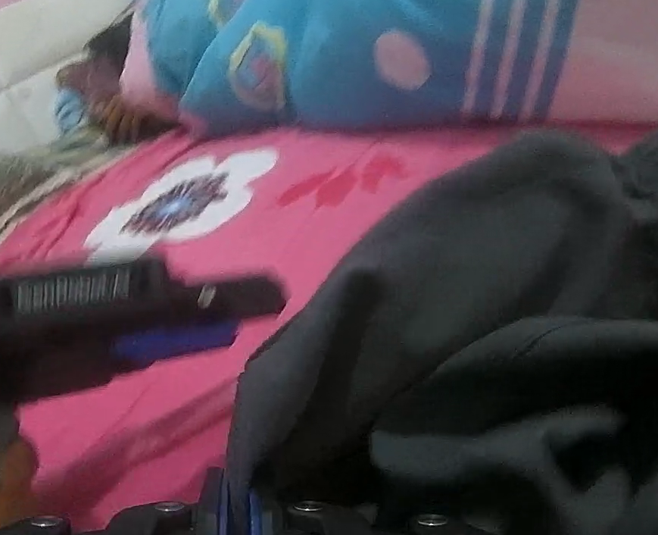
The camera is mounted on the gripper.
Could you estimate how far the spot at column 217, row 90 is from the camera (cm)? 70.1 cm
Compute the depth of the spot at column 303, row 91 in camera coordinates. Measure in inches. 24.2 in
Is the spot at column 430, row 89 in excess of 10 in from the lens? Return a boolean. true
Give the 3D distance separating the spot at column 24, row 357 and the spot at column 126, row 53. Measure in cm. 104.6 cm
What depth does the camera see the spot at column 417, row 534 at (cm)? 8.4 cm
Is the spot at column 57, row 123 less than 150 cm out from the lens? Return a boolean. true
